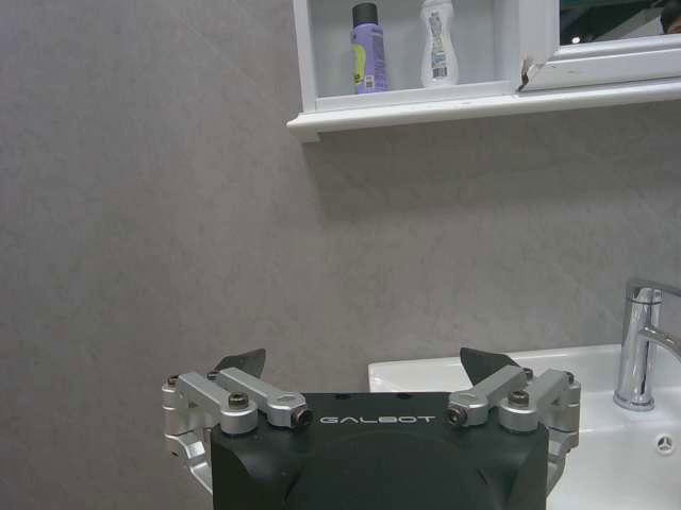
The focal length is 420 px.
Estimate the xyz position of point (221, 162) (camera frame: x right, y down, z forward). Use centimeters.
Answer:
(-18.9, -15.6, 65.8)

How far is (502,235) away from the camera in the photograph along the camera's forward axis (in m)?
0.657

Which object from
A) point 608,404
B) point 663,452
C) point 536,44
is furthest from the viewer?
point 608,404

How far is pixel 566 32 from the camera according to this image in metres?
0.531

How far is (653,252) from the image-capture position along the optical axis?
25.72 inches

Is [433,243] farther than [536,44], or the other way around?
[433,243]

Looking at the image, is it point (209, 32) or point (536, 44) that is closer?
point (536, 44)

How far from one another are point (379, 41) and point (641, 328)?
0.539 m

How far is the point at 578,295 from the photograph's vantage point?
2.192 ft

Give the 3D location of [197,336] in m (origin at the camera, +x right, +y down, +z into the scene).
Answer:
(-0.244, 0.128, 0.704)

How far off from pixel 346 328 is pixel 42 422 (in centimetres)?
57.5

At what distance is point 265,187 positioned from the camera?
2.167 feet

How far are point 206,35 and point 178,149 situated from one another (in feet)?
0.580

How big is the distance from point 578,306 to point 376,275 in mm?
330

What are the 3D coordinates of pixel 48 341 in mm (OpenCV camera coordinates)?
(-508, 141, 718)

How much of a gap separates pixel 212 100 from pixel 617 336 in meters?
0.749

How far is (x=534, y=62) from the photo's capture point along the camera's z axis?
1.675 ft

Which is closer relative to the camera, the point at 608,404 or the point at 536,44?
the point at 536,44

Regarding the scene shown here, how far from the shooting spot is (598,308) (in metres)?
0.670

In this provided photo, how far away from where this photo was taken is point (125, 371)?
720mm

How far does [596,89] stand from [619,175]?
7.29 inches

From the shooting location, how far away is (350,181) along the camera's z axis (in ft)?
2.141

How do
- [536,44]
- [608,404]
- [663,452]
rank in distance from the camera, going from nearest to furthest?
1. [536,44]
2. [663,452]
3. [608,404]
